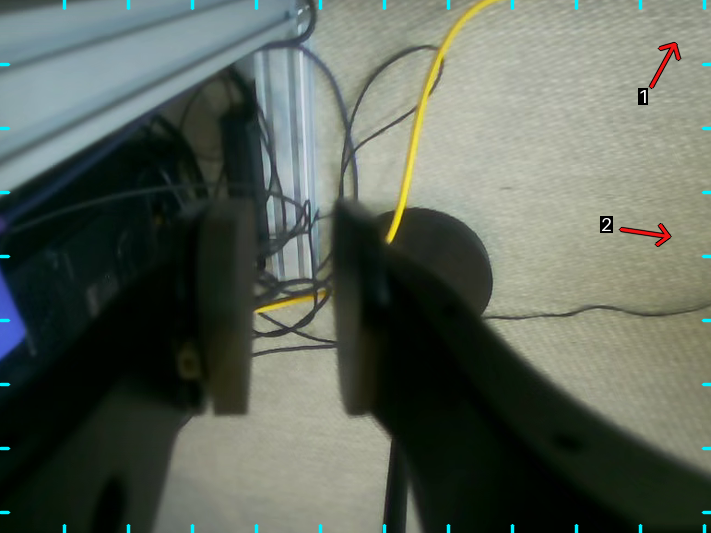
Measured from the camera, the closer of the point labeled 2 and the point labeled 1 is the point labeled 1.
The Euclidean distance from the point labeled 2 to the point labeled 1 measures 25.1 centimetres.
